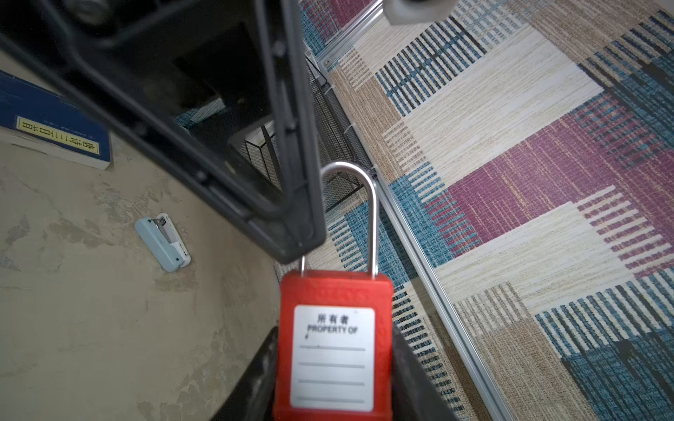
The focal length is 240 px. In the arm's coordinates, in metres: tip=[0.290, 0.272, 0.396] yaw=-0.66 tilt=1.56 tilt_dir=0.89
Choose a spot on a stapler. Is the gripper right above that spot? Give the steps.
Stapler: pixel (162, 242)
Spot straight below the gripper: below the image
Error right in the image ≈ -0.050 m
Error up in the image ≈ 0.291 m
Image right, in the arm's axes = (cos(yaw), sin(yaw)) = (cos(-0.66), sin(-0.66)) = (0.790, -0.613)
Image up, in the arm's axes = (-sin(yaw), cos(yaw)) = (0.613, 0.790)
Move = error right × image right + error up × image up = -0.050 × (0.790, -0.613) + 0.291 × (0.613, 0.790) = (0.139, 0.261) m
Target = tip + move = (0.290, 0.272) + (0.139, 0.261) = (0.429, 0.533) m
Distance to move = √(0.139² + 0.261²) = 0.296 m
Lined up (within 0.02 m)? 0.296 ≥ 0.02, so no
